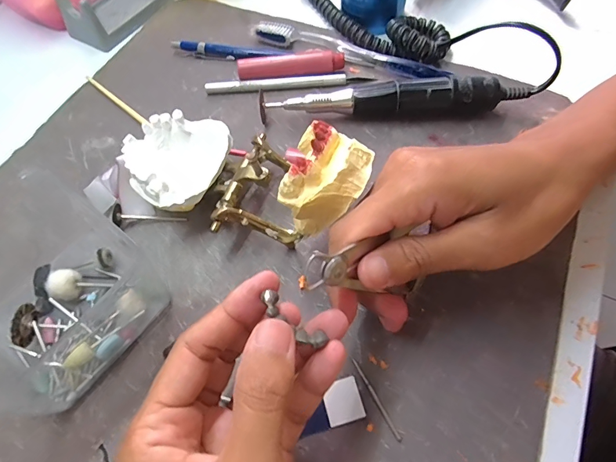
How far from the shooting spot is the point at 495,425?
19.7cm

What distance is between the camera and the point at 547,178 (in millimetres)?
174

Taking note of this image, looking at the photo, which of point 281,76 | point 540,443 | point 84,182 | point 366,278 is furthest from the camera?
point 281,76

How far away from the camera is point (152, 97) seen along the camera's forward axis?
31.8 centimetres

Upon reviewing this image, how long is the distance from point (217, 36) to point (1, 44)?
0.722ft

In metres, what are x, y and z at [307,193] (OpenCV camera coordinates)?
(0.000, -0.018, 0.189)

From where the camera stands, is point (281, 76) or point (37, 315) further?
point (281, 76)

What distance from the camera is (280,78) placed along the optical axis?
31.2 centimetres

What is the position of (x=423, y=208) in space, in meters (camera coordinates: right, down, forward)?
(0.050, -0.010, 0.165)

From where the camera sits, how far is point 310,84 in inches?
12.29

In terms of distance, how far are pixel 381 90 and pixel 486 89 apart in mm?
74

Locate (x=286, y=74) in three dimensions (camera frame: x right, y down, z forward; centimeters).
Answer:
(-1.7, -12.9, 31.5)

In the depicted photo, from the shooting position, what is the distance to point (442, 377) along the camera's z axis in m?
0.209

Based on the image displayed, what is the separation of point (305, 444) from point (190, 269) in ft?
0.402

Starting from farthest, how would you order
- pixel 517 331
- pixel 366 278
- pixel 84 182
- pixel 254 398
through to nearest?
1. pixel 84 182
2. pixel 517 331
3. pixel 366 278
4. pixel 254 398

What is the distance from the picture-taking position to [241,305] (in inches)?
6.18

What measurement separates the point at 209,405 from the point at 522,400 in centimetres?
16.0

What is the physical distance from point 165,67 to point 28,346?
9.51 inches

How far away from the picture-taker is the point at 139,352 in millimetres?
222

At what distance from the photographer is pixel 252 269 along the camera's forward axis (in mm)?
244

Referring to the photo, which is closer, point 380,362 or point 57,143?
point 380,362

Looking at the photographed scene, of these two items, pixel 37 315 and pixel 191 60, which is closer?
pixel 37 315

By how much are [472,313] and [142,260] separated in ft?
0.673
